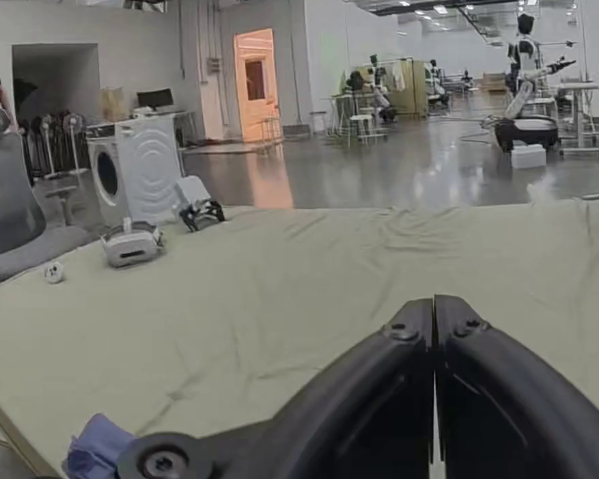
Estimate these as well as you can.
**Determine the distance from point (535, 166) to point (214, 284). In meters, please.**
3.227 meters.

**Looking at this photo, would you say point (214, 284) is nearer to the camera than point (509, 365)? Write 1 for yes and 0 for no.**
0

**I need to know: is point (535, 166) nearer the camera than point (214, 266) is? Write 1 for yes and 0 for no.**
0

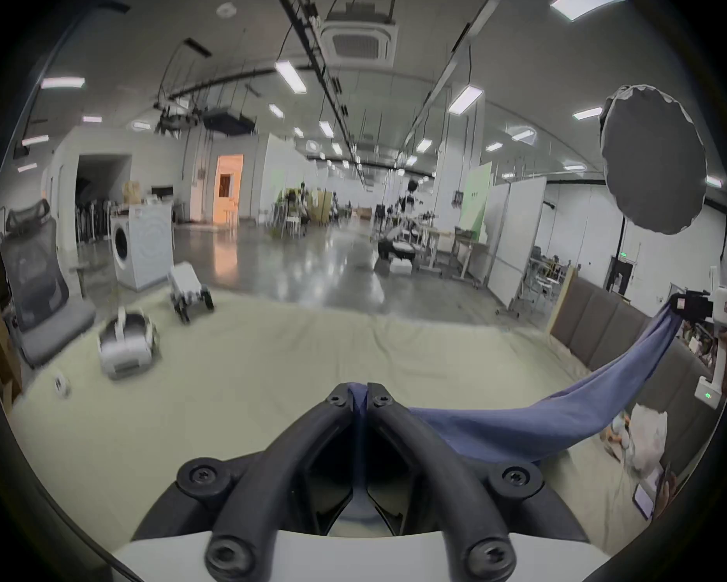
**Determine the distance from point (226, 238) to point (463, 309). In meters, please.**
4.655 meters.

**Looking at this photo, would you say point (463, 309) is nearer to the camera than point (421, 107)? Write 1 for yes and 0 for no.**
1

**I need to know: is point (459, 292) nearer the camera than point (417, 268) is? Write 1 for yes and 0 for no.**
1

